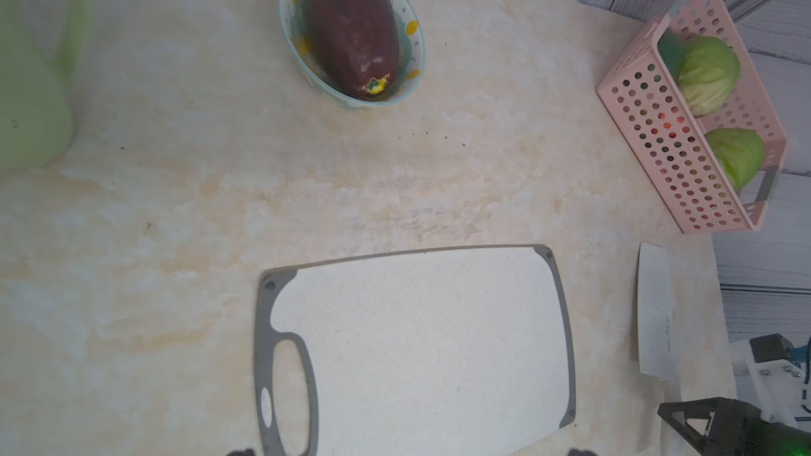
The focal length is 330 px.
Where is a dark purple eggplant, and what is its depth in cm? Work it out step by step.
Position in the image: (352, 19)
Edge pixels: (308, 30), (396, 30)
Apparent size = 396 - 308 = 88 px
Real size ~ 6.9 cm
Distance = focal length * real size / apparent size = 330 * 6.9 / 88 = 25.9 cm
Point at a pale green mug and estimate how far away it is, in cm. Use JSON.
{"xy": [8, 126], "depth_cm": 17.4}
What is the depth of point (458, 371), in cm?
33.4
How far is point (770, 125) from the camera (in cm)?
51.6
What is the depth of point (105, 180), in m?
0.234
